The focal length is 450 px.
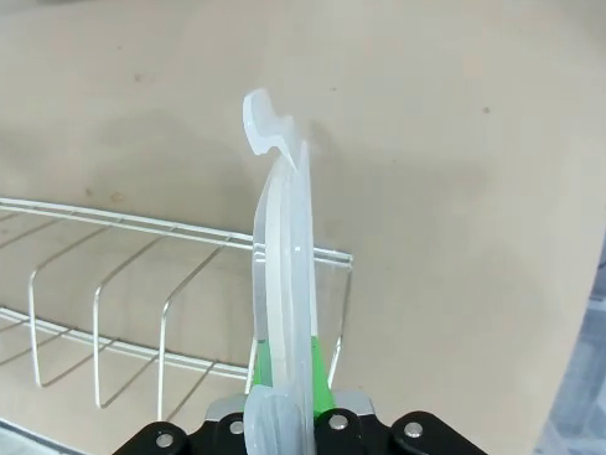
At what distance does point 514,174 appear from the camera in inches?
9.69

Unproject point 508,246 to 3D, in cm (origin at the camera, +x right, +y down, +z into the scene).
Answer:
(12.4, 0.9, 25.4)

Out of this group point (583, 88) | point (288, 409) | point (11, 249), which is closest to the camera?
point (288, 409)

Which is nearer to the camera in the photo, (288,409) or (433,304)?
(288,409)

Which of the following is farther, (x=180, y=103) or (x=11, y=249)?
(x=11, y=249)

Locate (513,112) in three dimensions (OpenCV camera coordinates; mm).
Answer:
(123, -69, 240)

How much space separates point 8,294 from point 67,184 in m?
0.110

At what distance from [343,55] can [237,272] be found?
144 millimetres

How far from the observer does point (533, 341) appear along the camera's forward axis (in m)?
0.262

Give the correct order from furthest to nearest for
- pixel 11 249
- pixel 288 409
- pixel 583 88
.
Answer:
pixel 11 249
pixel 583 88
pixel 288 409

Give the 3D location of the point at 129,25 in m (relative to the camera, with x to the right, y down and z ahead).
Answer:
(-0.108, -0.131, 0.255)

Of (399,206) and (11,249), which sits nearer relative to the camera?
(399,206)

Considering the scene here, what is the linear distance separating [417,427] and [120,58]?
266 millimetres

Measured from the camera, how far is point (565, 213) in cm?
24.6

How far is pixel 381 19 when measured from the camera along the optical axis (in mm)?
239

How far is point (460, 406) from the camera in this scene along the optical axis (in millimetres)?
275

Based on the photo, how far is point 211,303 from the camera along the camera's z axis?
28.1 centimetres

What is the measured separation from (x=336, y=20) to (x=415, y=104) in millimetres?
66

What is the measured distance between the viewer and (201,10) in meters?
0.249

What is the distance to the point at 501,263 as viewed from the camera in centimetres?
25.6

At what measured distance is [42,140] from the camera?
0.276 metres

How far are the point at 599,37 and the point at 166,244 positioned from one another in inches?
12.06
